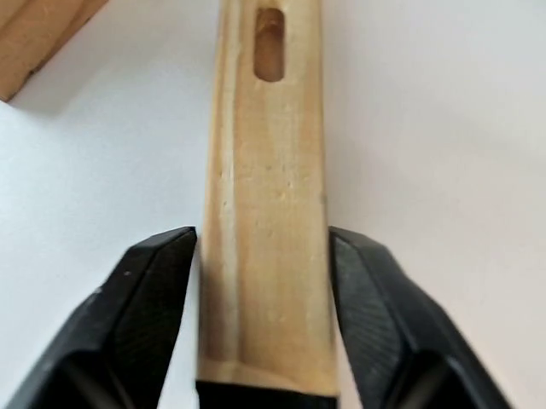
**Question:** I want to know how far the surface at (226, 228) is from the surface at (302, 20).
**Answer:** 87 mm

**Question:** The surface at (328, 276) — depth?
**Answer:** 82 mm

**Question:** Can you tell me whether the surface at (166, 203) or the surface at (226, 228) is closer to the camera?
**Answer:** The surface at (226, 228)

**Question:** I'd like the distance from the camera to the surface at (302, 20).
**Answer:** 101 mm

